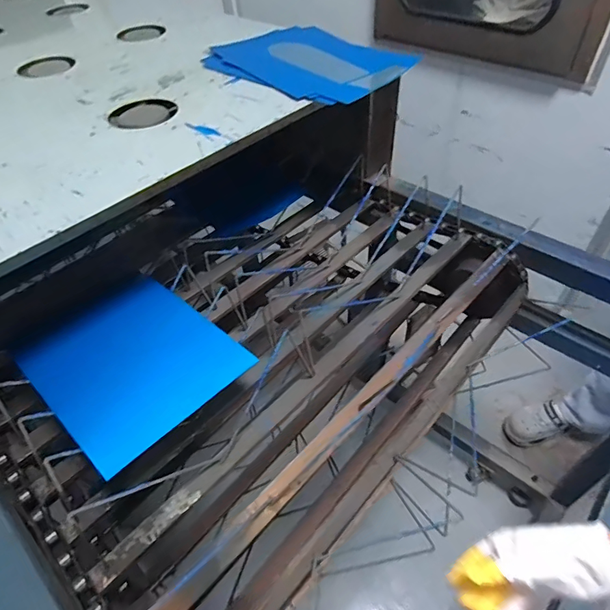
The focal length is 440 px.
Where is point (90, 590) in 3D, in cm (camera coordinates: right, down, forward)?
(-23.7, 31.6, 48.7)

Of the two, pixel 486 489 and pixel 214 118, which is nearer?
pixel 214 118

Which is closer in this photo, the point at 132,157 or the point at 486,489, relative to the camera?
the point at 132,157

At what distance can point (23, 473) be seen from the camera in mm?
595

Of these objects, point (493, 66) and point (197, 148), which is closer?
point (197, 148)

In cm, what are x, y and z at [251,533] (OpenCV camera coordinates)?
(-6.1, 26.3, 50.5)

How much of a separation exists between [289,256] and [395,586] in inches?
37.95

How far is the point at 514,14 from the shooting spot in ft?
4.972

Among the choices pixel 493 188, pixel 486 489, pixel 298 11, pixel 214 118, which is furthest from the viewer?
pixel 298 11

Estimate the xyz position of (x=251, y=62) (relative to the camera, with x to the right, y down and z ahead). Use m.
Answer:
(-0.095, -0.434, 0.788)

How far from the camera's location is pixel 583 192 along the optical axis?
147.2 centimetres

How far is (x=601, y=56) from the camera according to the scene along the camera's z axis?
1.187 metres

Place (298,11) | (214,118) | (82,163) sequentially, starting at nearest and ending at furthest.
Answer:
1. (82,163)
2. (214,118)
3. (298,11)

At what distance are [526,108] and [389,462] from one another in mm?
1322

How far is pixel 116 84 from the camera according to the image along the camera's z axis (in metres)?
0.787

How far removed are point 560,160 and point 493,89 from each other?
0.325m

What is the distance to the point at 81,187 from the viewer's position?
0.551 m

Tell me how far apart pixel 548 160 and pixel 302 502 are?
1.350 metres

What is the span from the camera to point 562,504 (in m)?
1.179

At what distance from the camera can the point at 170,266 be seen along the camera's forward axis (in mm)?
723

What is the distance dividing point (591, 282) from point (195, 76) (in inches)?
31.06

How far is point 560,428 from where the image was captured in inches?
57.37

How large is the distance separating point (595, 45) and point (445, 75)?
485 mm
